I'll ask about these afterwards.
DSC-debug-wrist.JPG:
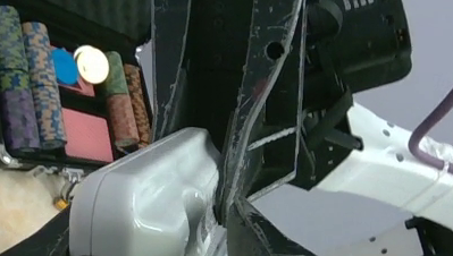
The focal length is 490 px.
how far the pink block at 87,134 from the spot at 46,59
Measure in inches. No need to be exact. 4
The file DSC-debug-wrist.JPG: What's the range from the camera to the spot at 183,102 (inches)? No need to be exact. 9
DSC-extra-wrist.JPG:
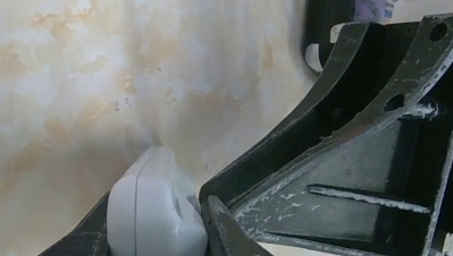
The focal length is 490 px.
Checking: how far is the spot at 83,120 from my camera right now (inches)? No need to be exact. 8
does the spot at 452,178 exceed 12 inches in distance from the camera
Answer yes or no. no
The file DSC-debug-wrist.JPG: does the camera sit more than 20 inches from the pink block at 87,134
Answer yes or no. yes
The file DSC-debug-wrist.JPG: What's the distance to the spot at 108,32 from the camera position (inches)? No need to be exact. 28
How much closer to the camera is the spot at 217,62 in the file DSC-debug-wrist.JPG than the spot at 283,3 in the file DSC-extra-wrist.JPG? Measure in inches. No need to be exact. 4
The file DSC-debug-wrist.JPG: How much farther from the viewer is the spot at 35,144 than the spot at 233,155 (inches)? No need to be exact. 12
